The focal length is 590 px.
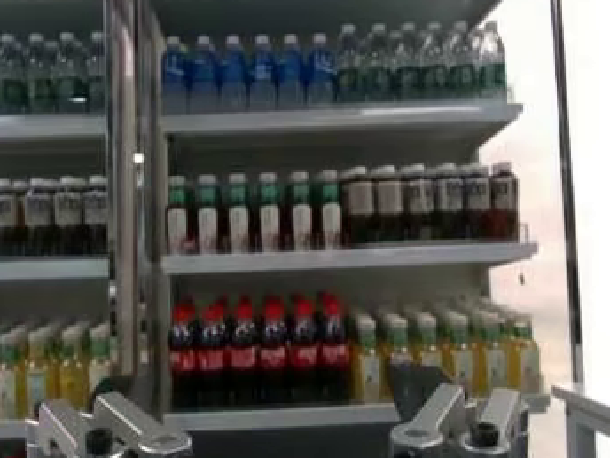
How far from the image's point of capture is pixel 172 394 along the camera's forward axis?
1.32m

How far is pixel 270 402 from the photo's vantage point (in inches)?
52.95

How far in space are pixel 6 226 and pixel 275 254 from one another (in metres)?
0.64

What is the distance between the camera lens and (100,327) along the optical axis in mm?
1348

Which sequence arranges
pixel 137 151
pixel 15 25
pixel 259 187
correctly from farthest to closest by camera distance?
pixel 15 25, pixel 259 187, pixel 137 151

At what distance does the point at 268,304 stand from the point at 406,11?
92.2 cm

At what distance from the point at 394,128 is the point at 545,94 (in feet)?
2.20

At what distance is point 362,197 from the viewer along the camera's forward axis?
1412mm

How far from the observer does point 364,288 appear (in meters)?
1.70

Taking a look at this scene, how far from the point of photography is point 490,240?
1.44m

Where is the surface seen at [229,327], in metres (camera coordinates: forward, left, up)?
(1.375, 0.181, -0.233)

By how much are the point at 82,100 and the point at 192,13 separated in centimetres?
45.1

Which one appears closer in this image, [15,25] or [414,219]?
[414,219]

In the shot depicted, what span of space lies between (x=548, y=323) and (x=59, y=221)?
138.2 cm

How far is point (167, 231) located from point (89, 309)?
43.3 centimetres

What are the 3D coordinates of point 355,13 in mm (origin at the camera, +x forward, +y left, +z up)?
(1687, -137, 603)

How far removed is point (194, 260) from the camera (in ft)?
4.38

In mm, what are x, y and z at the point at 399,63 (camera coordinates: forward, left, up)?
(1468, -227, 402)

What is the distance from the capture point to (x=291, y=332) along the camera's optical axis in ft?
4.47

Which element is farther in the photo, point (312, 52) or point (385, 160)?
point (385, 160)

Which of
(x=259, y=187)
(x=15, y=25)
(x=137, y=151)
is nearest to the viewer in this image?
(x=137, y=151)

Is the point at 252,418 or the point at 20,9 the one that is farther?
the point at 20,9

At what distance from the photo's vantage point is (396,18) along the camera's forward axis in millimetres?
1725
